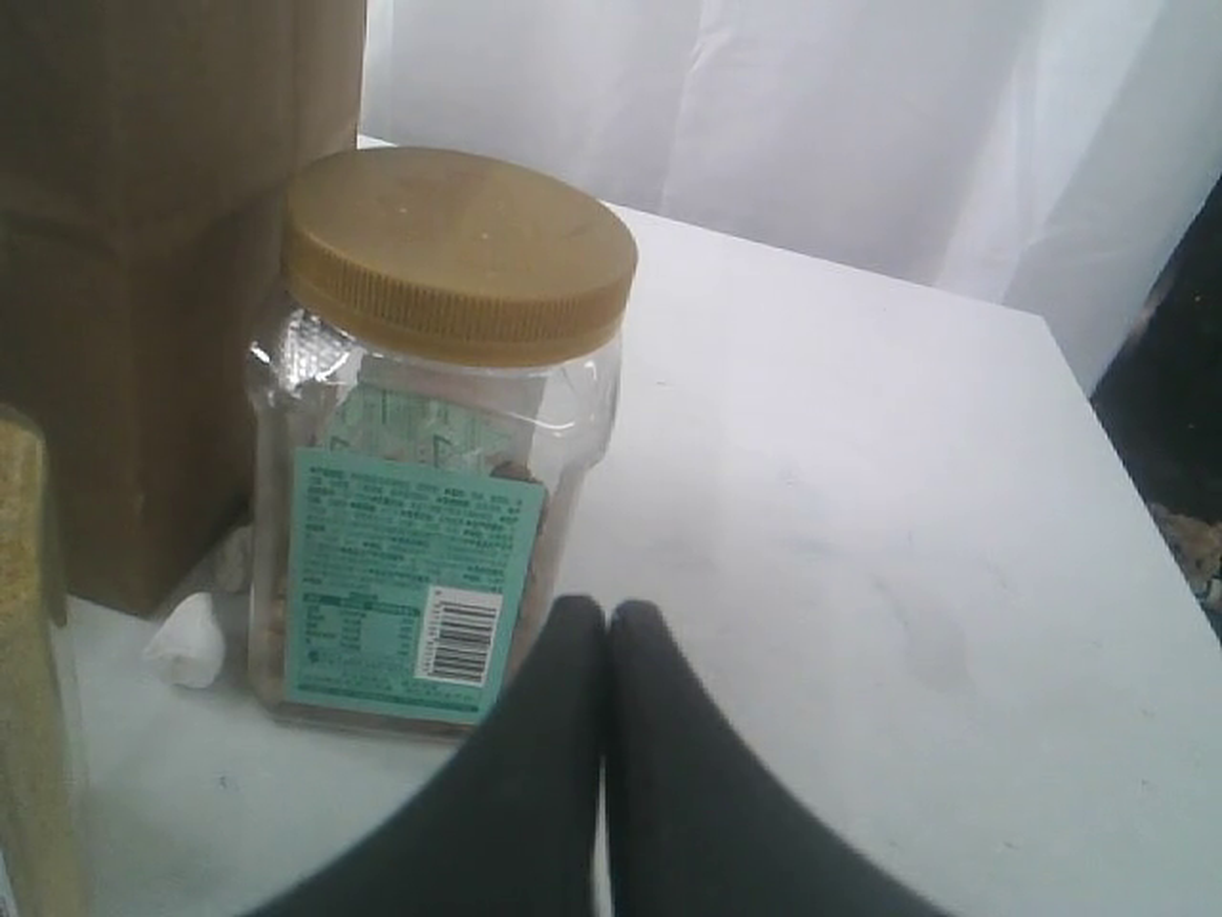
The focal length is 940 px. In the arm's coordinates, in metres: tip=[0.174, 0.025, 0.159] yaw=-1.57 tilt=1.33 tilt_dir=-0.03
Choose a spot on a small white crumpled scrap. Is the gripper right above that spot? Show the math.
Small white crumpled scrap: at (193, 640)
Spot straight below the gripper: below the image
Gap right in the image ~ -0.106 m
Gap up in the image ~ 0.121 m
Image right, in the arm's axes = (cos(yaw), sin(yaw)) = (cos(-1.57), sin(-1.57)) = (0.001, -1.000)
Image up, in the arm's axes = (-sin(yaw), cos(yaw)) = (1.000, 0.001)
Move = gap right * image right + gap up * image up = -0.106 * (0.001, -1.000) + 0.121 * (1.000, 0.001) = (0.121, 0.106) m
Goal = tip + move = (0.174, 0.025) + (0.121, 0.106) = (0.295, 0.131) m
Length of the move = sqrt(0.121**2 + 0.106**2) = 0.161 m
Lined up (within 0.02 m)? 0.161 >= 0.02, so no
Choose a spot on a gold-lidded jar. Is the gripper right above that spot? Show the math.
Gold-lidded jar: at (442, 423)
Spot straight below the gripper: below the image
Gap right in the image ~ -0.034 m
Gap up in the image ~ 0.111 m
Image right, in the arm's axes = (cos(yaw), sin(yaw)) = (cos(-1.57), sin(-1.57)) = (0.001, -1.000)
Image up, in the arm's axes = (-sin(yaw), cos(yaw)) = (1.000, 0.001)
Move = gap right * image right + gap up * image up = -0.034 * (0.001, -1.000) + 0.111 * (1.000, 0.001) = (0.111, 0.034) m
Goal = tip + move = (0.174, 0.025) + (0.111, 0.034) = (0.285, 0.059) m
Length of the move = sqrt(0.111**2 + 0.034**2) = 0.116 m
Lined up (within 0.02 m)? 0.116 >= 0.02, so no
